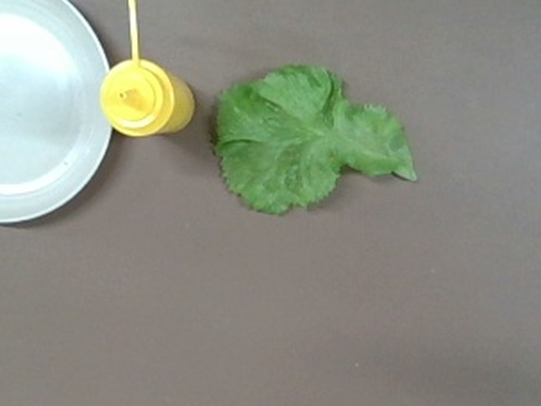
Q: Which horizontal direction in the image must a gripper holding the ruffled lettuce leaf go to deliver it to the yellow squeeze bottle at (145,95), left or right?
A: left
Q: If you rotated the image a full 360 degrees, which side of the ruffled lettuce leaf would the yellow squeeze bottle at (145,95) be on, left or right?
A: left
